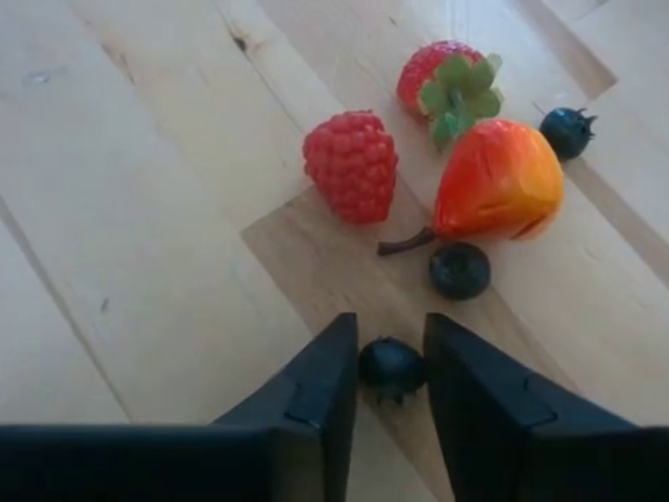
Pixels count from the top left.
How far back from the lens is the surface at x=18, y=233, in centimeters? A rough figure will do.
11 centimeters.
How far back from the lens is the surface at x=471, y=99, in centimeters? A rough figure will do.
12 centimeters.
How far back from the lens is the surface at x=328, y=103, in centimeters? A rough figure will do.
13 centimeters.
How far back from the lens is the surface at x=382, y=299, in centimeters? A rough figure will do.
11 centimeters.
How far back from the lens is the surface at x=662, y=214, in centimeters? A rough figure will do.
13 centimeters.
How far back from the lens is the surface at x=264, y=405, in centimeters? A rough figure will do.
6 centimeters.
